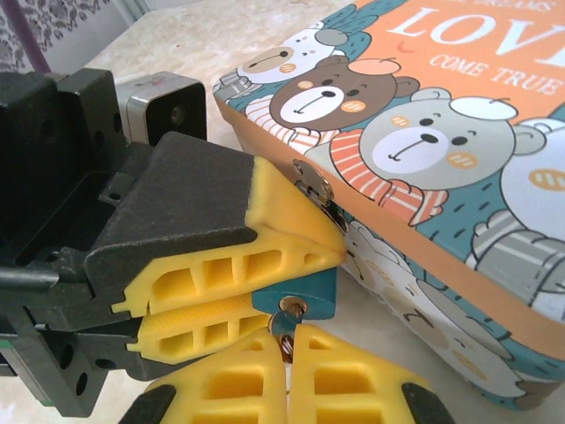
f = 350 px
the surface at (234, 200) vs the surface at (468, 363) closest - the surface at (234, 200)
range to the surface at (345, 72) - 141 millimeters
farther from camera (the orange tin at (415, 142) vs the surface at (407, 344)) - the surface at (407, 344)
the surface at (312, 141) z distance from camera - 118 millimeters
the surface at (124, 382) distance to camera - 184 millimeters
